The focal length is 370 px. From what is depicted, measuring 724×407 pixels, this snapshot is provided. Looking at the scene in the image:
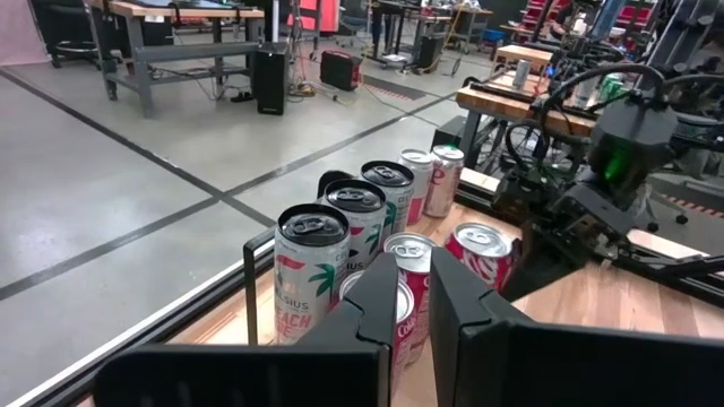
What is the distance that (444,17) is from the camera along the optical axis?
200.45 inches

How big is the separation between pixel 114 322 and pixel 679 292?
164.6 centimetres

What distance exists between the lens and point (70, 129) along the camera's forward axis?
2.670m

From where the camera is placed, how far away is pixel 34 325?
4.263 feet

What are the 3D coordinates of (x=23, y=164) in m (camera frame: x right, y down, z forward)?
(-2.064, -0.254, 2.196)

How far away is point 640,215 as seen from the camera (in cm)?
249.4

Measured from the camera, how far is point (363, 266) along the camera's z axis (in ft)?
1.069

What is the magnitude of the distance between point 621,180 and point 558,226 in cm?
8.6

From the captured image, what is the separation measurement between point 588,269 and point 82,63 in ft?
17.079

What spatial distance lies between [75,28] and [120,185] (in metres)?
2.631

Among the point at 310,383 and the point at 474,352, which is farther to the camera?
the point at 474,352

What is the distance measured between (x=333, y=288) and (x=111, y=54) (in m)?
3.939

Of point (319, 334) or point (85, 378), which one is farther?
point (85, 378)

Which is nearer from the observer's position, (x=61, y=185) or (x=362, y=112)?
(x=61, y=185)

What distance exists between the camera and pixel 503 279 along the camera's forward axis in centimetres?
34.8

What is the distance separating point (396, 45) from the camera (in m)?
5.527

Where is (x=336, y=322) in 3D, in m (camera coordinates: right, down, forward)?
(-0.005, 0.020, 0.064)

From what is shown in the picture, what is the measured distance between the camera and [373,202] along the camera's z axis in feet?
1.035

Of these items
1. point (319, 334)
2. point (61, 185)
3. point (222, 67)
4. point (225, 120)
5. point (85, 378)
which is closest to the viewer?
point (319, 334)

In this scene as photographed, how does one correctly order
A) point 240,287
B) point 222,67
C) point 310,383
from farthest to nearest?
point 222,67 → point 240,287 → point 310,383

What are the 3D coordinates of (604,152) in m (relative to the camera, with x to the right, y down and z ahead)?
(0.236, -0.053, 0.357)

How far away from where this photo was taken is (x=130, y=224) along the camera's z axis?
184.4 centimetres

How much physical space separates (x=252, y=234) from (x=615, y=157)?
1.751 meters
